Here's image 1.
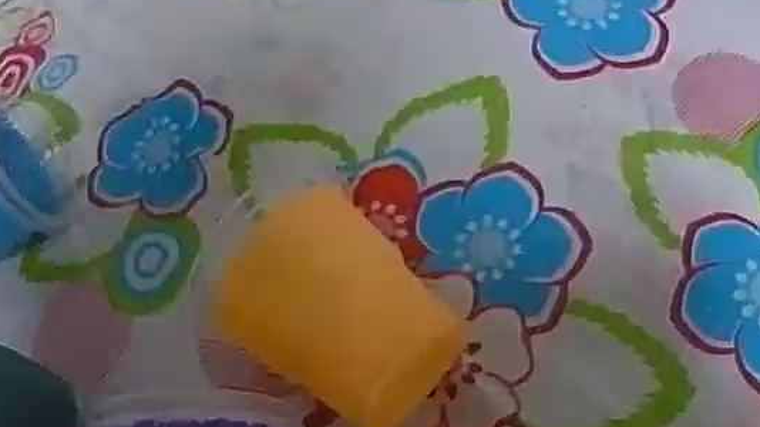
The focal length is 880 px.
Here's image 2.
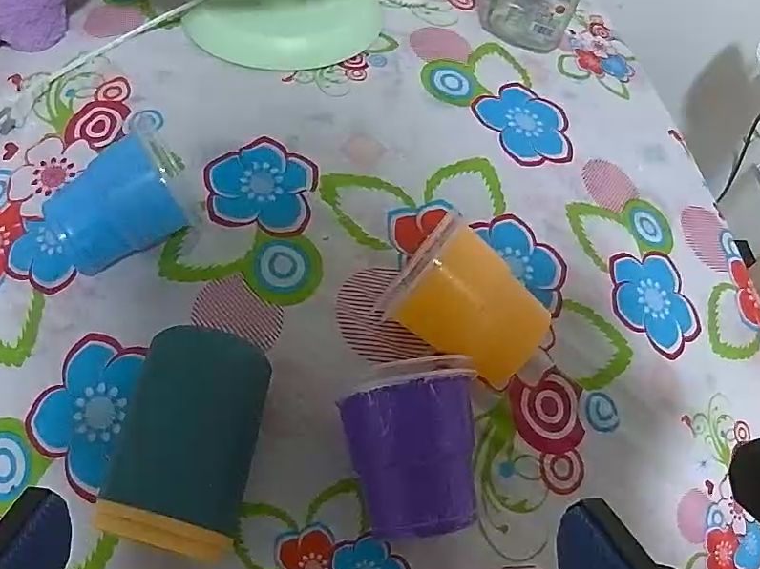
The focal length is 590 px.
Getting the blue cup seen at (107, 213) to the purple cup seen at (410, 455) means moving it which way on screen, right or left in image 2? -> right
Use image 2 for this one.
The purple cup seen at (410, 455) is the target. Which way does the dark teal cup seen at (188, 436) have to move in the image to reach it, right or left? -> right
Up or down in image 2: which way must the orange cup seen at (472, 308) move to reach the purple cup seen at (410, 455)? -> down
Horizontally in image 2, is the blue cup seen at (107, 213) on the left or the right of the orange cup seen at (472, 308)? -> left
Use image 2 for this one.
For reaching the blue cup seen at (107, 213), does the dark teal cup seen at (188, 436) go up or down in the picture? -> up
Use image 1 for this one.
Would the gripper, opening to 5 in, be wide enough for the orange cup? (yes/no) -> Yes
